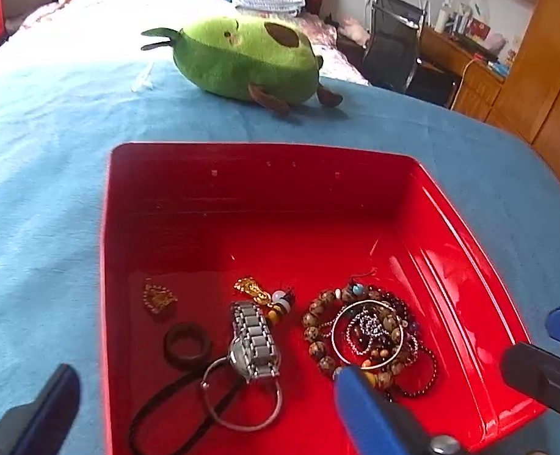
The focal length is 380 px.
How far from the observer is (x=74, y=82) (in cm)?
41.8

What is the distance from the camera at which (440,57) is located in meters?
2.156

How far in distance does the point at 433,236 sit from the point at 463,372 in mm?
113

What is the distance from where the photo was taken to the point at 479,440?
21.1 centimetres

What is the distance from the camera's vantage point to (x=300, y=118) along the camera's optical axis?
44.7 cm

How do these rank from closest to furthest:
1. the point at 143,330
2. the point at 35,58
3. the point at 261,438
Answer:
the point at 261,438, the point at 143,330, the point at 35,58

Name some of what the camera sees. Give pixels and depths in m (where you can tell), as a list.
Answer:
- black hair tie (171,425)
- wire ring (244,397)
- dark ring (187,345)
- silver watch (253,342): 0.202 m
- green plush toy (247,58): 0.398 m
- bee charm (284,306): 0.236 m

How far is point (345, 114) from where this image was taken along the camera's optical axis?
493 millimetres

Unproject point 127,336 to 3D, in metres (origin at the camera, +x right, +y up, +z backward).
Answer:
(-0.088, -0.063, -0.200)

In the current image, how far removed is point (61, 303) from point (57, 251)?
4.5 cm

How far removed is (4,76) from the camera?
0.418m

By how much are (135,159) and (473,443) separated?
1.006ft

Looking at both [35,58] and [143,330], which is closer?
[143,330]

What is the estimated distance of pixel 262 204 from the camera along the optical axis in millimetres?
299

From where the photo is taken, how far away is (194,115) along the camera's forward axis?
39.7 cm

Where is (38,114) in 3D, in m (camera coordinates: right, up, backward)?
(-0.265, 0.139, -0.351)

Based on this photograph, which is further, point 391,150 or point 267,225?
point 391,150

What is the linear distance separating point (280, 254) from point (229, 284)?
0.165 feet
